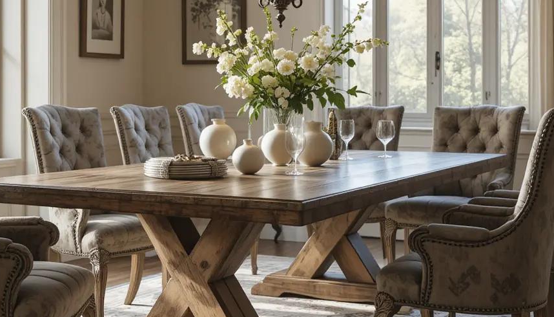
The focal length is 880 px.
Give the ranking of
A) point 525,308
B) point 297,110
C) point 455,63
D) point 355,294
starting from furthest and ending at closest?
point 455,63 > point 355,294 > point 297,110 > point 525,308

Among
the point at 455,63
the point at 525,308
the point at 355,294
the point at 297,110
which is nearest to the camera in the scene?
the point at 525,308

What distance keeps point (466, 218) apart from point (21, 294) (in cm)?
162

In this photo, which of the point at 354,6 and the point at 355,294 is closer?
the point at 355,294

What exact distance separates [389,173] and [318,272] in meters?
1.31

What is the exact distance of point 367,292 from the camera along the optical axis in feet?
14.5

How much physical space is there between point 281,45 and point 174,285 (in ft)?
11.1

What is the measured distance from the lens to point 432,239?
9.28ft

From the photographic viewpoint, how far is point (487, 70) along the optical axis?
6208 millimetres

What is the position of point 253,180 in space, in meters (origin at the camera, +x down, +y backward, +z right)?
(0.08, -3.17, -0.08)

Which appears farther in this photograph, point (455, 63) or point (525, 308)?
point (455, 63)

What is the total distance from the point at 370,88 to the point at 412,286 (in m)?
3.79

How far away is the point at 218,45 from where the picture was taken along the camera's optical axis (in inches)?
263

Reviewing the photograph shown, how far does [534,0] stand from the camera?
584cm

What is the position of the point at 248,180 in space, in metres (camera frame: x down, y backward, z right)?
(0.08, -3.14, -0.10)

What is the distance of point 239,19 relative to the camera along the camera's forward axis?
6558 mm

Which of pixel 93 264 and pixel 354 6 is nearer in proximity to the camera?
pixel 93 264

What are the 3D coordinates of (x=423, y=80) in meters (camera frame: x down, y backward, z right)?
(-0.56, -6.40, 1.06)

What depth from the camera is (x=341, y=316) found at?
13.8ft

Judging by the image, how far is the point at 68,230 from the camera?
3.86 metres

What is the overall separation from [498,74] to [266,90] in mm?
3012

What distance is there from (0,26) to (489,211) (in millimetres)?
3672

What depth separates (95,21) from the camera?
6076 mm
